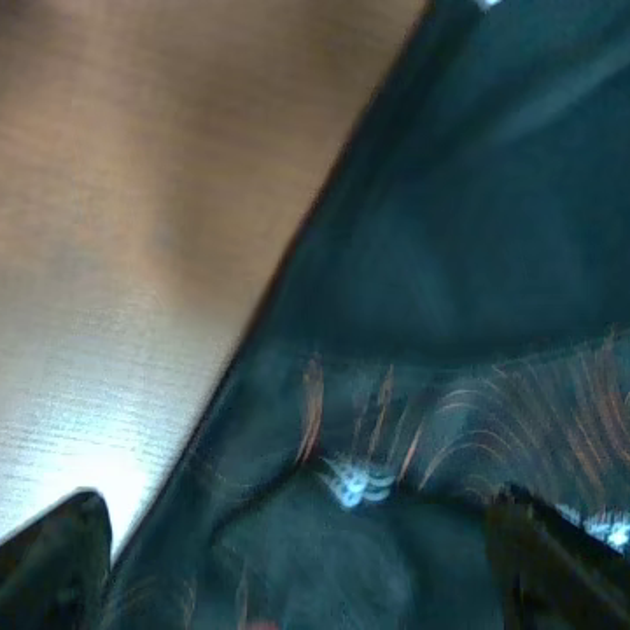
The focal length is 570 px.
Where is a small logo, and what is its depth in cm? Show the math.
Location: (359, 482)
Endpoints: (322, 480), (389, 491)
Span in pixels = sqrt((389 - 322)**2 + (491 - 480)**2) = 68 px
Physical span ~ 2.7 cm
Depth = focal length * physical span / span in pixels = 570 * 2.7 / 68 = 22.6 cm
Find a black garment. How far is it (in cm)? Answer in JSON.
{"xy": [546, 324], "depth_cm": 23.0}
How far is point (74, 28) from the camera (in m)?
0.193
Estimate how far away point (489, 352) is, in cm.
22.7
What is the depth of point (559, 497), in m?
0.236
